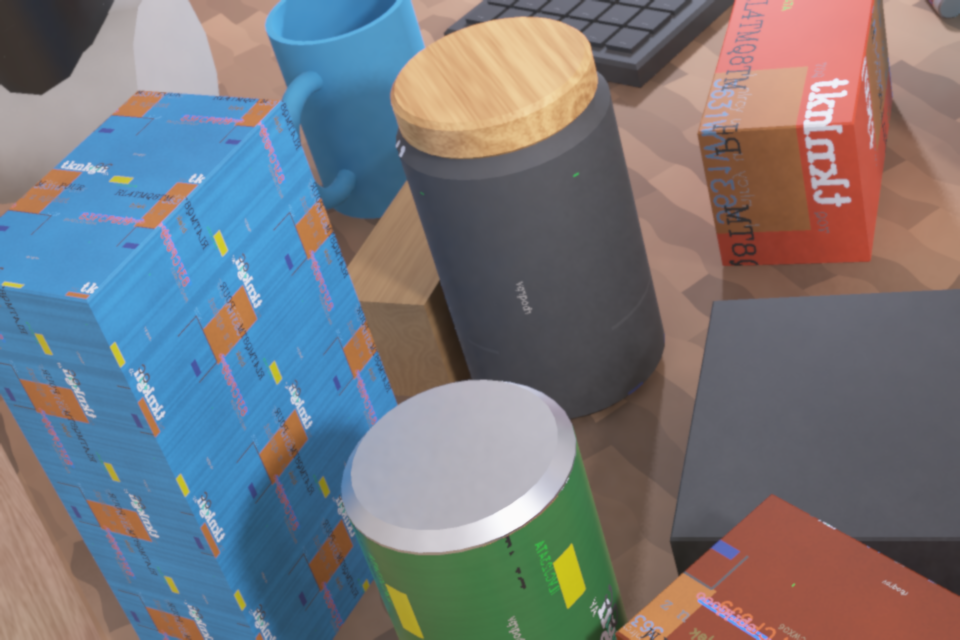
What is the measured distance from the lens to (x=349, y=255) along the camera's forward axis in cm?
74.8

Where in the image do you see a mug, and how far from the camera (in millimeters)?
[346,92], 724 millimeters

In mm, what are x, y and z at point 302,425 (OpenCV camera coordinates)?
(-58, 35, 531)

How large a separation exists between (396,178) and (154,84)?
12.9 cm

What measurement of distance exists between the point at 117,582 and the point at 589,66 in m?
0.238

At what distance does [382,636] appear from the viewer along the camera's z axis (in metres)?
0.559

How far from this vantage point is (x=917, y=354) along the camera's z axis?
527mm

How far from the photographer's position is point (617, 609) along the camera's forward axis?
1.534 feet

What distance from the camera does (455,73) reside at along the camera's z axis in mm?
568

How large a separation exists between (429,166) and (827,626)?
22.1cm

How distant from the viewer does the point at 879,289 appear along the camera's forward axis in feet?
2.091

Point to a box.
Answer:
(798, 131)

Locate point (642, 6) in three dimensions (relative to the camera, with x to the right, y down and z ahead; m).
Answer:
(0.084, -0.161, 0.831)

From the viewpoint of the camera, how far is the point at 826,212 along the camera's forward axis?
0.641 metres

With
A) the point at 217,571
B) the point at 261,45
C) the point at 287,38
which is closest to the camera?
the point at 217,571

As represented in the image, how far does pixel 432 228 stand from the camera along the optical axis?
1.903 feet

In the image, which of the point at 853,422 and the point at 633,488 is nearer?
the point at 853,422

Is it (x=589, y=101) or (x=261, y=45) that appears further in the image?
(x=261, y=45)

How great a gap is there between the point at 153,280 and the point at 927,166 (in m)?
0.371
